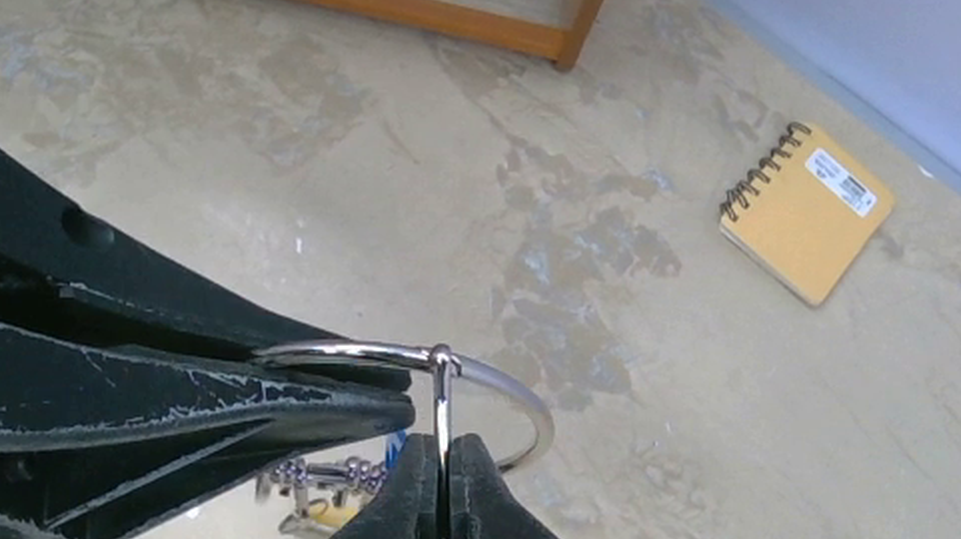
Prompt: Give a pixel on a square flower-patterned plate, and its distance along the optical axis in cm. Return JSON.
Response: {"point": null, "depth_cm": null}

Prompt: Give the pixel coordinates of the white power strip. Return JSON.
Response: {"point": null}

